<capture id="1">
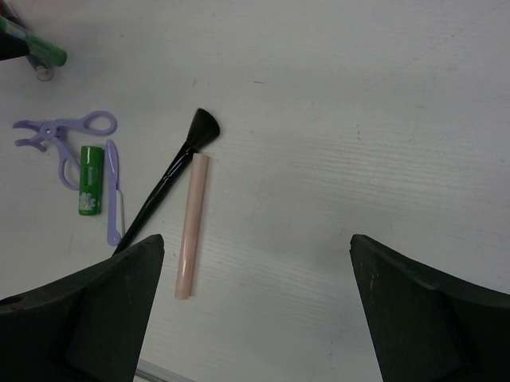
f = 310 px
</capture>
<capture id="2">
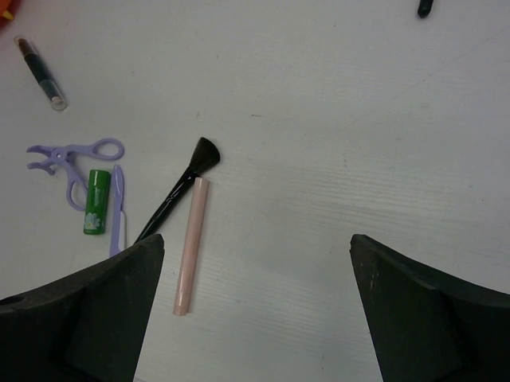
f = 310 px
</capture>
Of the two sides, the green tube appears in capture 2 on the left.
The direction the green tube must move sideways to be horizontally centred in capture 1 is right.
